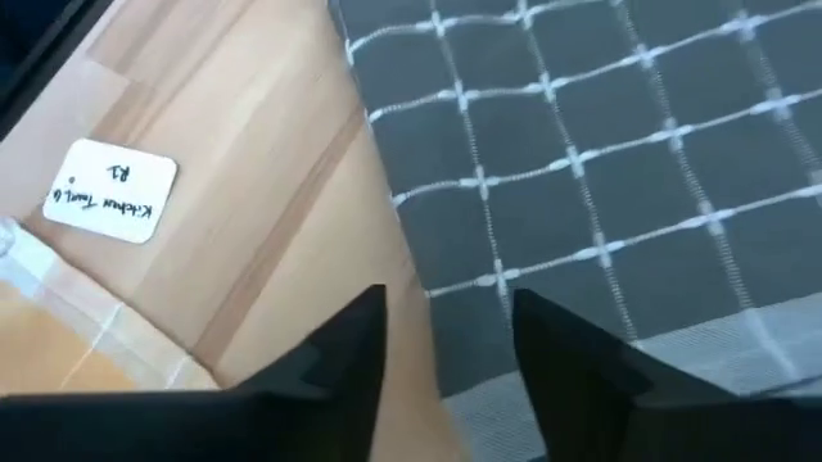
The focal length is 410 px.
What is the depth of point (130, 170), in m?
0.16
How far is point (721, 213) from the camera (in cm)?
12.9
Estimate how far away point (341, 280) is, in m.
0.14
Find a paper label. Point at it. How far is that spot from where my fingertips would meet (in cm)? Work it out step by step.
Where the fingertips would meet: at (454, 303), depth ≈ 10.9 cm
Paper label: at (111, 193), depth ≈ 16.0 cm
Ahead = object depth − fingertip depth = 16.0 − 10.9 = 5.1 cm
Right of the fingertips ≈ -12.9 cm
Down from the fingertips ≈ -3.4 cm
Distance = √(ahead² + right² + down²) = √(5.1² + (-12.9)² + (-3.4)²) = 14.3 cm
